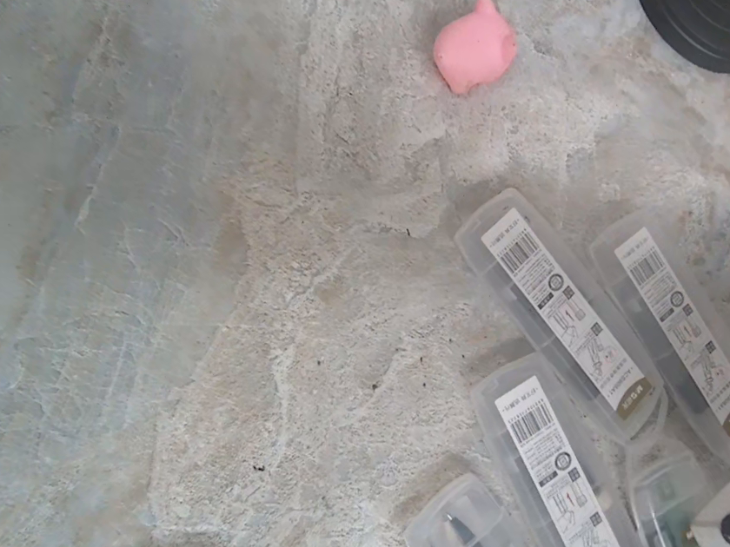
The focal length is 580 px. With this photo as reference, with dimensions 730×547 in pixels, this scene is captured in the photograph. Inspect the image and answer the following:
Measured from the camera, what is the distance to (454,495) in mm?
256

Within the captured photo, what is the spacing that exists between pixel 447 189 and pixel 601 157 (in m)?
0.092

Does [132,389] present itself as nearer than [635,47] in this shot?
Yes

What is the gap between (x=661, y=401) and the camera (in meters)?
0.278

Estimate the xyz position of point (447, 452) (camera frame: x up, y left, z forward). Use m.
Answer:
(-0.079, -0.040, 0.264)

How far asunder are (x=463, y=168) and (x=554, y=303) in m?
0.079

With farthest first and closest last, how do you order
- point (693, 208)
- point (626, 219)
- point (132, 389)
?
point (693, 208) > point (626, 219) > point (132, 389)

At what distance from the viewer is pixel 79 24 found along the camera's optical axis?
0.282 metres

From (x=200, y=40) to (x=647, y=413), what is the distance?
0.270 metres

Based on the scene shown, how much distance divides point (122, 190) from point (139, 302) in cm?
4.5

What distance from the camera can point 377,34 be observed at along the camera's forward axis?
30.1 cm

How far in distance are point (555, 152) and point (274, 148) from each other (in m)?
0.143

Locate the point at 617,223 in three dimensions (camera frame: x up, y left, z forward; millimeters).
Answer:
(24, -132, 286)

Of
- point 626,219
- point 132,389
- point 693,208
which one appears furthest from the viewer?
point 693,208

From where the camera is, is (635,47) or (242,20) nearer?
(242,20)

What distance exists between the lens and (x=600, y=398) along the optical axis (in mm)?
264

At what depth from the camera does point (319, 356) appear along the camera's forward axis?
0.872ft

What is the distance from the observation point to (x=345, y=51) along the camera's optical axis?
297mm

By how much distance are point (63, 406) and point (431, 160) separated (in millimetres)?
184

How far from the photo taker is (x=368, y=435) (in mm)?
261

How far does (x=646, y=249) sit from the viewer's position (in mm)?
276

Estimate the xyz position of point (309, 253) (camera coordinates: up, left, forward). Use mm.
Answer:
(8, 22, 275)

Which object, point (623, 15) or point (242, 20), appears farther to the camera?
point (623, 15)
